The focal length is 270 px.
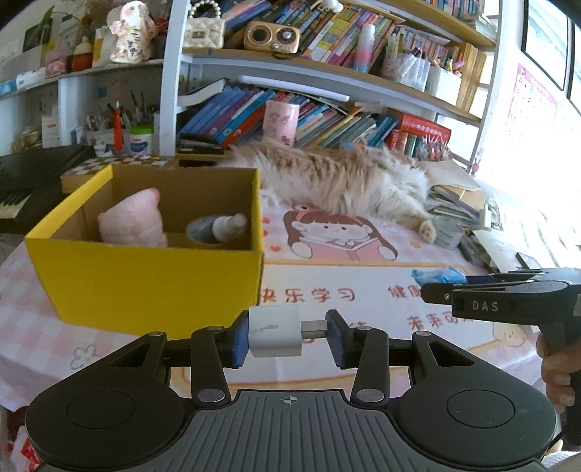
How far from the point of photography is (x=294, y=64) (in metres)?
0.57

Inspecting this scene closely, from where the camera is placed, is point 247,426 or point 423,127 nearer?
point 247,426

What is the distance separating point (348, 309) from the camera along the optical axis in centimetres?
33.3

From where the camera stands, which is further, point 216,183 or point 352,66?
point 352,66

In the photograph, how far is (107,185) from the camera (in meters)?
0.32

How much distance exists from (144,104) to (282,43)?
1.610ft

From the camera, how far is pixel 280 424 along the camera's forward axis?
0.05 m

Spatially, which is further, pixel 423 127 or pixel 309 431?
pixel 423 127

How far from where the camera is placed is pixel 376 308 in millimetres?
341

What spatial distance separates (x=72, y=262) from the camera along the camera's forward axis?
17.9cm

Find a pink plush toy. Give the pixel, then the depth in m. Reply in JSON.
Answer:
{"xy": [133, 223], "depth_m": 0.259}

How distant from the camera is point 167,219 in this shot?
38.8 cm

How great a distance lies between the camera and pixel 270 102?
0.59 metres

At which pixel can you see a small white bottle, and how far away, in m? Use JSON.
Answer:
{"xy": [217, 228], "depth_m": 0.320}

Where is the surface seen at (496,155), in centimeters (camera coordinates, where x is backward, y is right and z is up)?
(-101.3, 102.0, 47.1)

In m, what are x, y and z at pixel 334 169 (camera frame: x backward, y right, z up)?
(-0.532, 0.087, 0.163)

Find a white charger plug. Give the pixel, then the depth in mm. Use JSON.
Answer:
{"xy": [274, 330], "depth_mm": 119}

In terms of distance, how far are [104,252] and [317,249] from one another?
32.0 cm

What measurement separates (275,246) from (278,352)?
0.31m

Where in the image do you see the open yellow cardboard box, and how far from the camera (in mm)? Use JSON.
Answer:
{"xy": [145, 279], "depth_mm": 198}

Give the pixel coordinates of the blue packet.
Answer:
[438, 275]

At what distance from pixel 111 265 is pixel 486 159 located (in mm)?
1453
